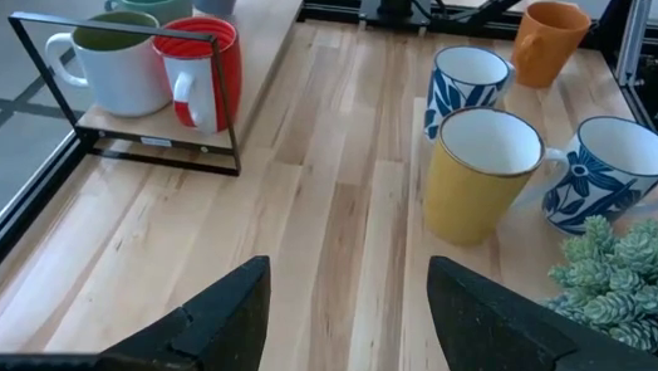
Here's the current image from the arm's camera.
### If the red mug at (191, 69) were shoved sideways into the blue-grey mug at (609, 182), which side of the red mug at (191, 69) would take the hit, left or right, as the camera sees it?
right

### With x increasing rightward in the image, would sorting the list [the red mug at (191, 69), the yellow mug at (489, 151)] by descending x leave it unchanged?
no

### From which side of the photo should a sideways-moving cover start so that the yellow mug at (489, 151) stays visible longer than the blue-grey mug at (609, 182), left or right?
right

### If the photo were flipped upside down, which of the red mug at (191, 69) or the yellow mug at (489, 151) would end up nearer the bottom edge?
the red mug

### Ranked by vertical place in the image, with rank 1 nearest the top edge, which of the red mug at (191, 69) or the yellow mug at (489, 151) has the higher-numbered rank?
the yellow mug

